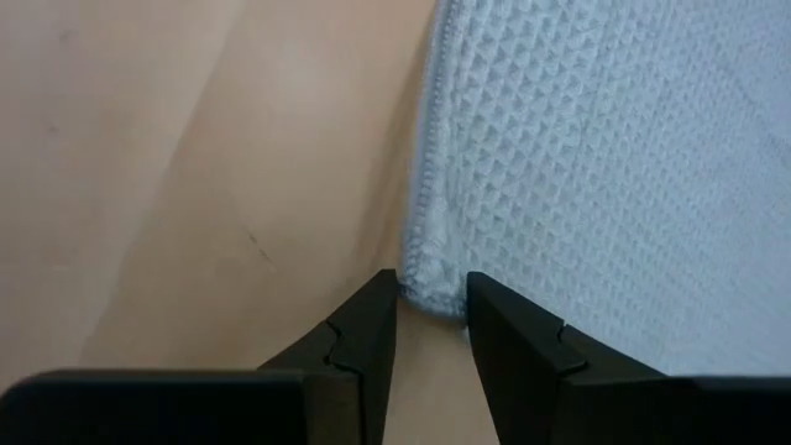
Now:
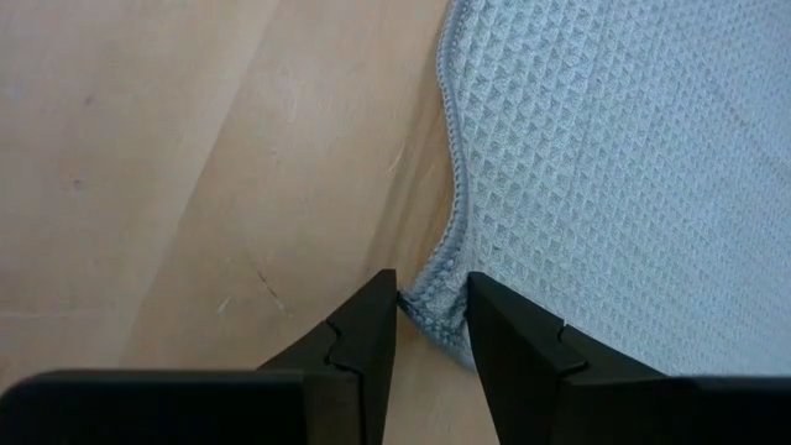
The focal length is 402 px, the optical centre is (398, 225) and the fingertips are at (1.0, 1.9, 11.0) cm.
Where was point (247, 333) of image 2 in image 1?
[238, 296]
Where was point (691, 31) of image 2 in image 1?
[704, 3]
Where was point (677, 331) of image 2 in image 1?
[676, 311]
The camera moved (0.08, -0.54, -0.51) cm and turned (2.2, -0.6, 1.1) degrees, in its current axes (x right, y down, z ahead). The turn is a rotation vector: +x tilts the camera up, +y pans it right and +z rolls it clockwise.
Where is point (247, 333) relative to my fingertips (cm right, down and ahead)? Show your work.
Same point in image 1: (238, 296)
Lens distortion: small
Without the rotation = (238, 296) rotated by (-2.2, 0.6, -1.1) degrees = (243, 315)
Disparity in y = 315 - 333 = -18 px
Pixels from centre = 315 - 225 = 90 px
Depth = (focal length * move down - pixels from centre * move ahead) / disparity = (402 * (-0.54) - 90 * (-0.51)) / (-18) = (-217.08 - (-45.9)) / (-18) = -171.18 / (-18) = 9.5 cm
Right of the camera = (x - centre x) * depth / focal length = (247 - 398) * 9.5 / 402 = -3.6 cm
Down from the camera = (y - centre y) * depth / focal length = (333 - 225) * 9.5 / 402 = 2.6 cm
Offset = (right, down, depth) - fingertips = (-3.6, 2.6, 9.5) - (1.0, 1.9, 11.0) = (-4.6, 0.7, -1.5) cm
Between the fingers? maybe
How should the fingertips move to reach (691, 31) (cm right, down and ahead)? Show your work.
Same point in image 1: (704, 3)
Lens distortion: small
Without the rotation = (704, 3) rotated by (-2.2, 0.6, -1.1) degrees = (700, 15)
Disparity in y = 15 - 31 = -16 px
Pixels from centre = 15 - 225 = -210 px
Depth = (focal length * move down - pixels from centre * move ahead) / disparity = (402 * (-0.54) - (-210) * (-0.51)) / (-16) = (-217.08 - 107.1) / (-16) = -324.18 / (-16) = 20.3 cm
Right of the camera: about 15.0 cm
Down from the camera: about -9.9 cm
Offset = (right, down, depth) - fingertips = (15.0, -9.9, 20.3) - (1.0, 1.9, 11.0) = (14.0, -11.8, 9.3) cm
Between the fingers? no
